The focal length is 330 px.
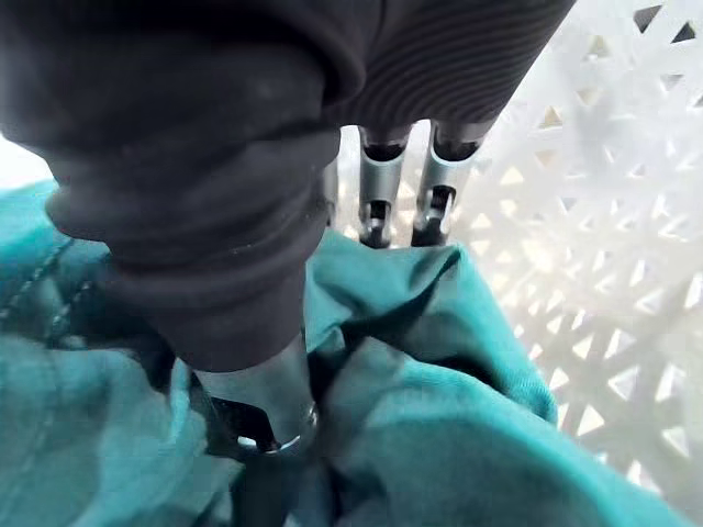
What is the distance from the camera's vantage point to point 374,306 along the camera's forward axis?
0.332ft

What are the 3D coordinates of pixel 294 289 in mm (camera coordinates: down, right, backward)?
(2, -9, -62)

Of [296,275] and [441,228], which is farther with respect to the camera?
[441,228]

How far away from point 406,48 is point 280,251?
4.3 cm

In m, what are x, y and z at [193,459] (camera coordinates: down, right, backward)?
(0.047, -0.039, -0.084)

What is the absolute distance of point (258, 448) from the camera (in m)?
0.085

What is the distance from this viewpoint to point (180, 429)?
85 millimetres

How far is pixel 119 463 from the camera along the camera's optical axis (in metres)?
0.079

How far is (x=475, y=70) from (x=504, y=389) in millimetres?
75

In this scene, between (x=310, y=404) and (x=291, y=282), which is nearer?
(x=291, y=282)

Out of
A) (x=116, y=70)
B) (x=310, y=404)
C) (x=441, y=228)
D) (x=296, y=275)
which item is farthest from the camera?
(x=441, y=228)

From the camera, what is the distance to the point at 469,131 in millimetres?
82

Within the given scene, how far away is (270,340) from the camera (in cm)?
6.3

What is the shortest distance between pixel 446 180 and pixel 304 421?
0.079 meters

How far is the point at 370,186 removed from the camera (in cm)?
10.3

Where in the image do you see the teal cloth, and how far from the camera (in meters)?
[441, 427], 0.075 meters

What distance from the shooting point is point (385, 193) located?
4.14 inches

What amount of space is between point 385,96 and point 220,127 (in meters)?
0.040
